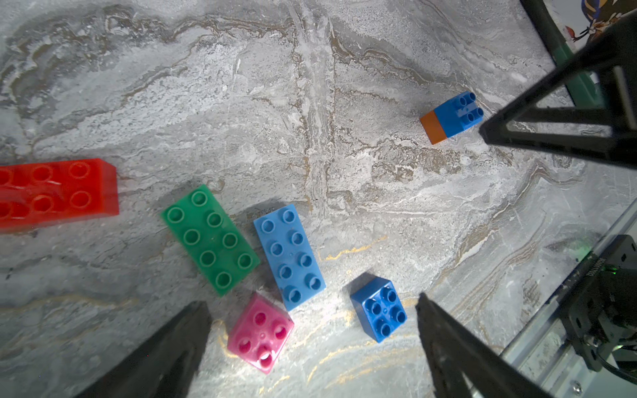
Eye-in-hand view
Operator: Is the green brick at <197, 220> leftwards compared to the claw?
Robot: Yes.
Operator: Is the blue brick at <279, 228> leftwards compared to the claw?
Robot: Yes.
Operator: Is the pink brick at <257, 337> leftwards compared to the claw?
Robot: Yes.
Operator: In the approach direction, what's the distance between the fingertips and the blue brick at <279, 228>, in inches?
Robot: Looks like 2.7 inches.
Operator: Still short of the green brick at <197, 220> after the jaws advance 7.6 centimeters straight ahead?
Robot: No.
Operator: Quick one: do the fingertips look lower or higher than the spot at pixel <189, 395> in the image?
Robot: In the image, the fingertips appear higher than the spot at pixel <189, 395>.
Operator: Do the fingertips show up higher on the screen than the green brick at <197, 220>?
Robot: No.
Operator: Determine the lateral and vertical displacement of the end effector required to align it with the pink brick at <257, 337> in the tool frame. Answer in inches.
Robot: It's 1.4 inches to the left and 2.2 inches down in the gripper's frame.
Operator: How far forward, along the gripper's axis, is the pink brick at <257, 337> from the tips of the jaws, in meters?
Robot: Something like 0.025 meters.
